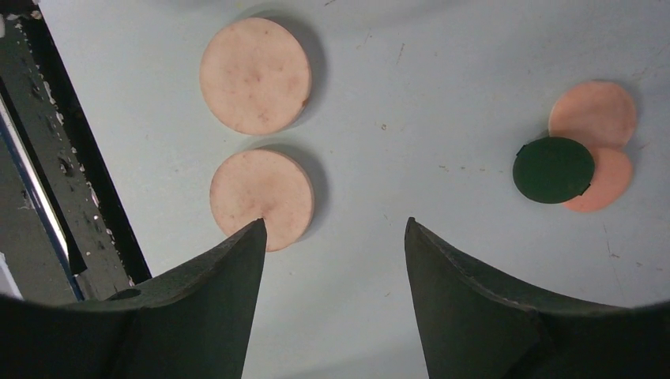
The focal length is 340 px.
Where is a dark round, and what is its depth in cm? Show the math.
Pixel: (555, 165)
Endpoints: (553, 137), (553, 203)
Apparent size = 203 - 137 = 66 px
True size ~ 4.9 cm
Distance from the camera = focal length * true size / apparent size = 340 * 4.9 / 66 = 25.2 cm
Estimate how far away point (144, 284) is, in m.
0.081
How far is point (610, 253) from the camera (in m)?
0.272
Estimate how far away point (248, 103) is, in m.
0.270
